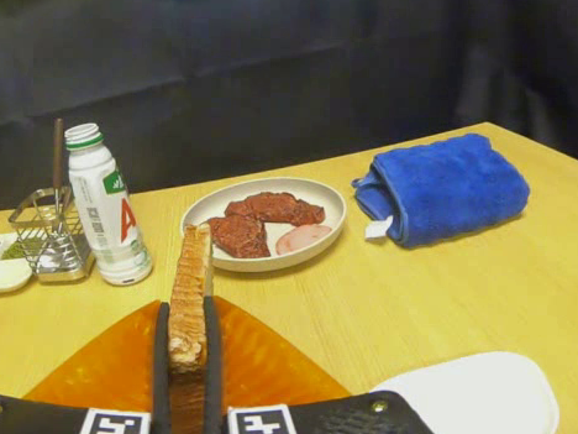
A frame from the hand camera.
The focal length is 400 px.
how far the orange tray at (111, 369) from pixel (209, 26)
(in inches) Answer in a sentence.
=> Going straight from the orange tray at (111, 369) to pixel (209, 26) covers 27.0 in.
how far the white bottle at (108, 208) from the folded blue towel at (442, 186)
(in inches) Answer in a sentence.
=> Going straight from the white bottle at (108, 208) to the folded blue towel at (442, 186) covers 14.5 in.
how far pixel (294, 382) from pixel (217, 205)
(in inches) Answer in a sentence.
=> Going straight from pixel (294, 382) to pixel (217, 205) covers 19.1 in.
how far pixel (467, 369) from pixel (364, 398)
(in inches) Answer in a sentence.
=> Going straight from pixel (467, 369) to pixel (364, 398) covers 10.3 in.
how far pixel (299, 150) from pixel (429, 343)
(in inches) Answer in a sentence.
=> Going straight from pixel (299, 150) to pixel (429, 343) covers 21.2 in.
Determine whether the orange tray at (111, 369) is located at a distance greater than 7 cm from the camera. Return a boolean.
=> true
